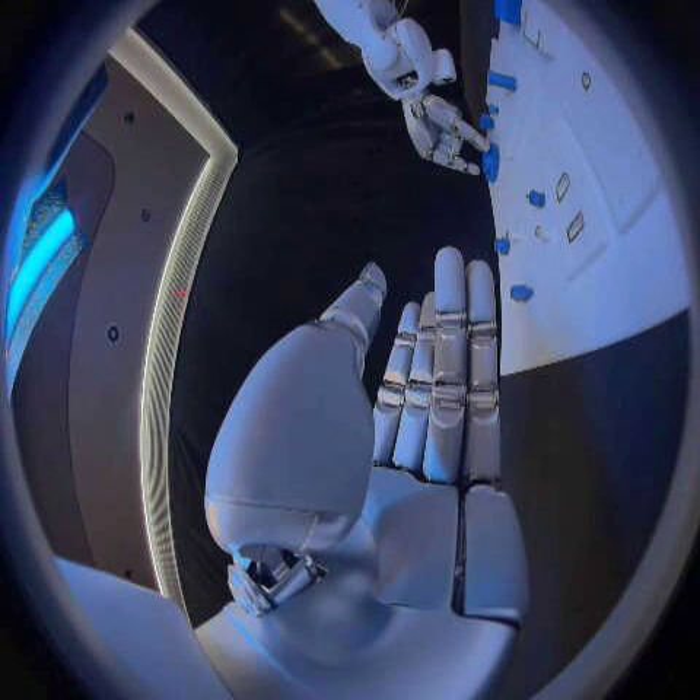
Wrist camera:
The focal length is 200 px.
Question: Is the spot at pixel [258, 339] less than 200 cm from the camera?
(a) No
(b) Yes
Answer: (b) Yes

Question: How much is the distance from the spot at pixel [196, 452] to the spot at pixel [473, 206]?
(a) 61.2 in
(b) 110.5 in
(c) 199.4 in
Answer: (a) 61.2 in

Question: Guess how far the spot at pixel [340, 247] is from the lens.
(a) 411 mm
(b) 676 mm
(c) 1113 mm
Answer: (b) 676 mm

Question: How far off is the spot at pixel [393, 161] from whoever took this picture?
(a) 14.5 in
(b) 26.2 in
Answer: (b) 26.2 in

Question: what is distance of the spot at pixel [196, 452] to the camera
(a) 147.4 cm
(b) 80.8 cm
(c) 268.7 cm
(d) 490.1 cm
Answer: (b) 80.8 cm

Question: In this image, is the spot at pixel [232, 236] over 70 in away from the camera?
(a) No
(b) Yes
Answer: (a) No

